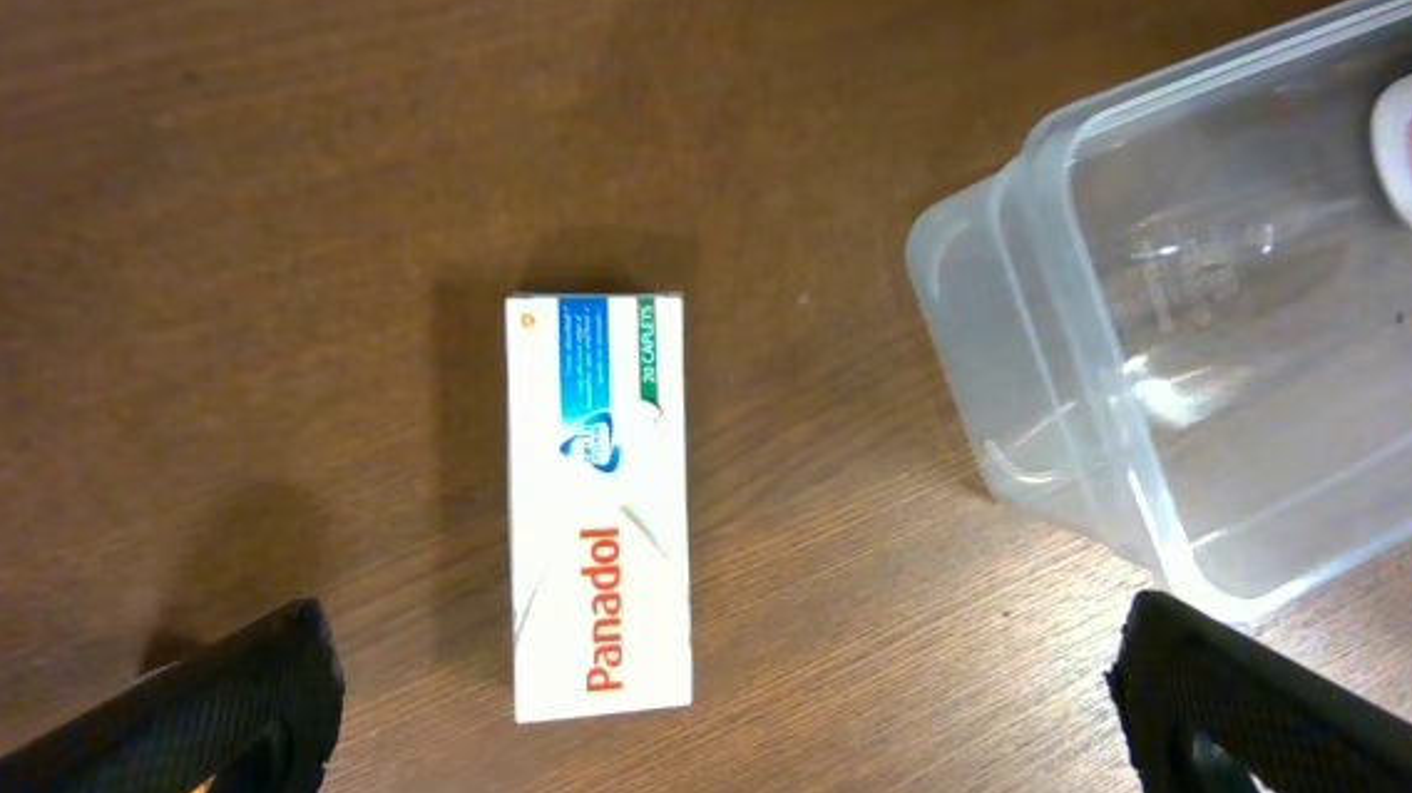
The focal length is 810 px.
the box at [597, 500] estimated length: 0.119 metres
the container at [1234, 354] distance from lens: 0.311 metres
the box at [597, 500] grasp width: 0.050 metres
